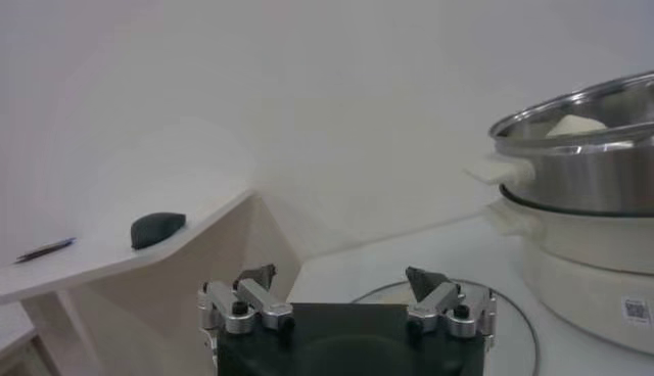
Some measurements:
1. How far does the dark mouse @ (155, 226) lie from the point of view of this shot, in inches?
21 inches
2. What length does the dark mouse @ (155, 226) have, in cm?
9 centimetres
